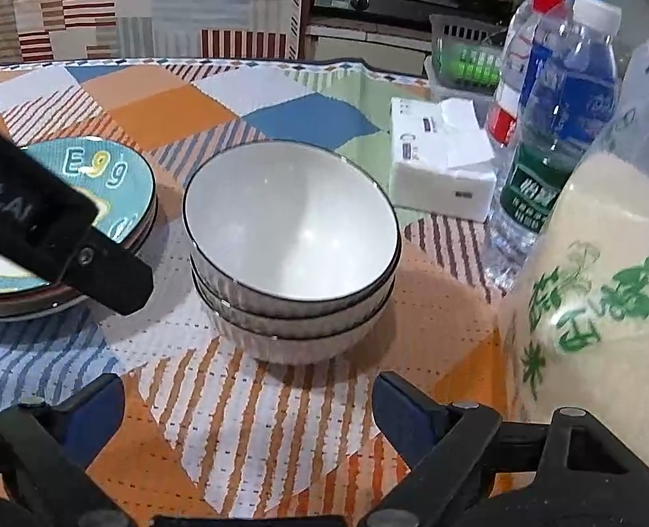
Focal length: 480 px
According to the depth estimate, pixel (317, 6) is 129 cm from the camera.
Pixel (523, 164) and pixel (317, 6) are 120 cm apart.
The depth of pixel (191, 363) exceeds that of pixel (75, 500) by 24 cm.
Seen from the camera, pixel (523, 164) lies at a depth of 32 cm.
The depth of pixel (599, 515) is 6 cm.
